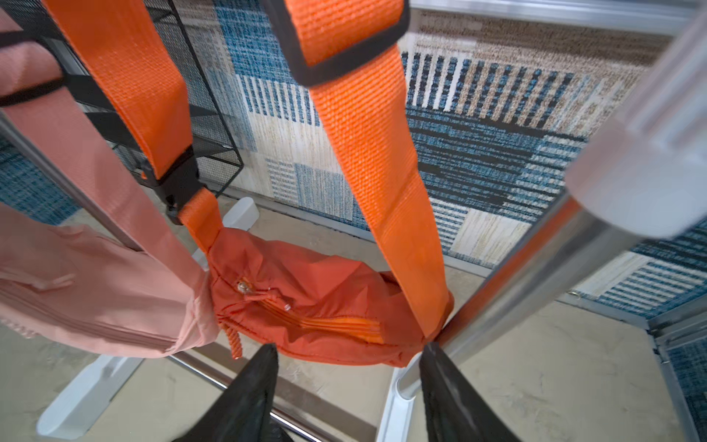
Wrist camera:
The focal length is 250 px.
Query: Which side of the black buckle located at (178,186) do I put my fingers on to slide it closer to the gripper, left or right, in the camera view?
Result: left
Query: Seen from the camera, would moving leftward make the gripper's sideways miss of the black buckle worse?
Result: no
